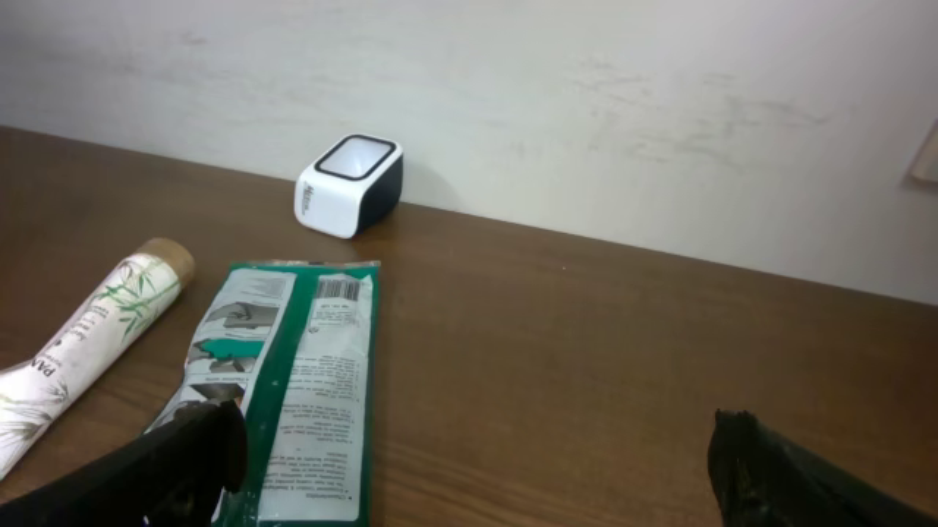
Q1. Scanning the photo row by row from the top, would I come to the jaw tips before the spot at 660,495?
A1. Yes.

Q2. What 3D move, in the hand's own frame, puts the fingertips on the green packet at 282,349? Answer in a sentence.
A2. In the end effector's own frame, reaching the green packet at 282,349 takes a move of 13.2 centimetres left, 12.6 centimetres down and 20.9 centimetres forward.

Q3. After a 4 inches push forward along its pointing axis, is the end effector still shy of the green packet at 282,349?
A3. yes

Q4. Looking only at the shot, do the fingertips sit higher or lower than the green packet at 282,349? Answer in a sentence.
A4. In the shot, the fingertips appear lower than the green packet at 282,349.

